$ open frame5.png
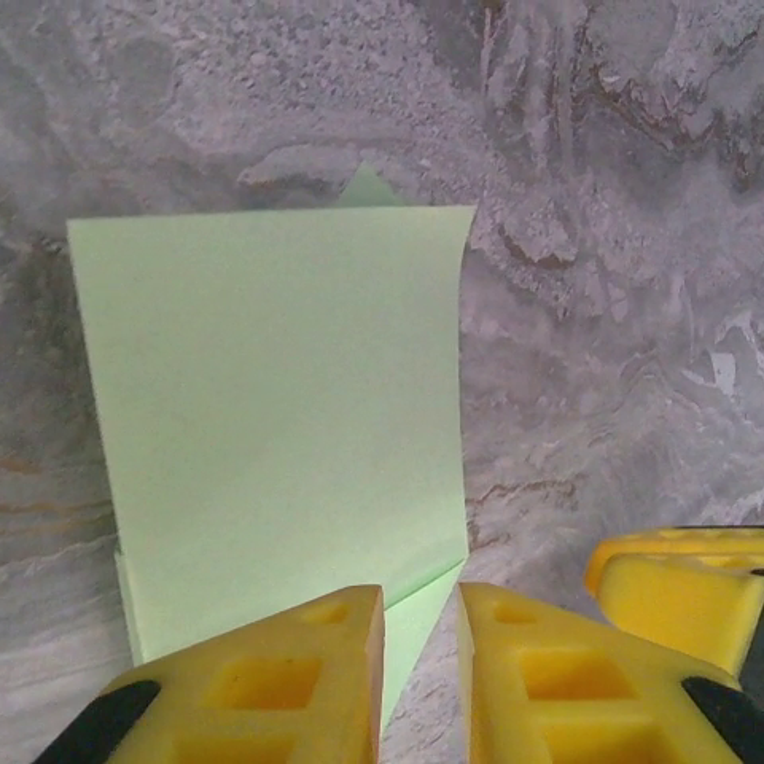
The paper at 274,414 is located 5.6 cm from the end effector's fingertips.
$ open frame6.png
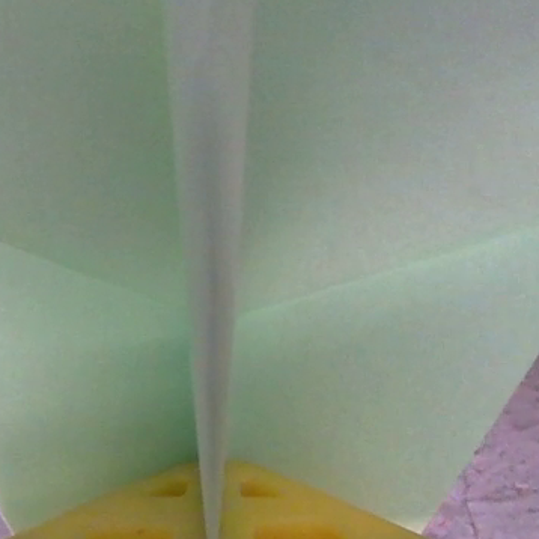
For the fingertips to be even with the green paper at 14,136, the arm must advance 1.4 cm.
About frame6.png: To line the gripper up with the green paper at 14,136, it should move 2.8 cm to the left and 5.3 cm up.
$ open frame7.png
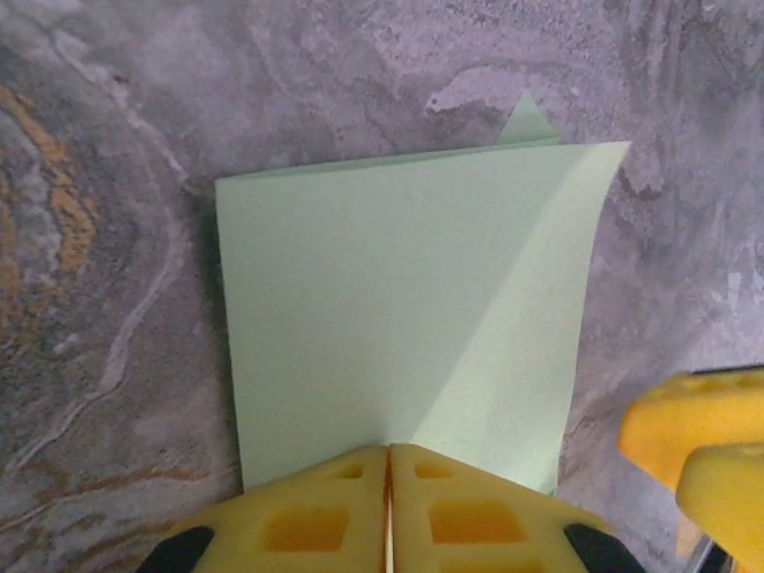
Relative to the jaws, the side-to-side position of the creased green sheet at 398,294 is 0.2 cm to the right.
